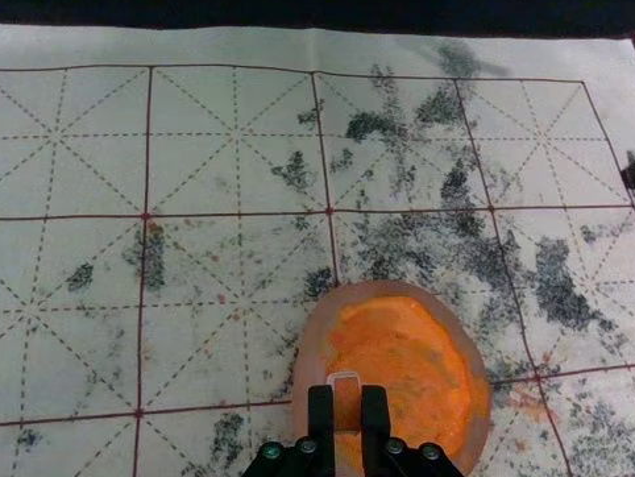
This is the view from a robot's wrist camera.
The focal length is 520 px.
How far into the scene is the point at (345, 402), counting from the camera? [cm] 15.3 cm
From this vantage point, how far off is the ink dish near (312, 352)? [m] 0.243 m
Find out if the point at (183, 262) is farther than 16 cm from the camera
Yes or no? yes
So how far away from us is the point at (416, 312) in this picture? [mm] 255 mm
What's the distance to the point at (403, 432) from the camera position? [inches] 9.1 in
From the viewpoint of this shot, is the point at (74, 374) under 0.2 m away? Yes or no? no
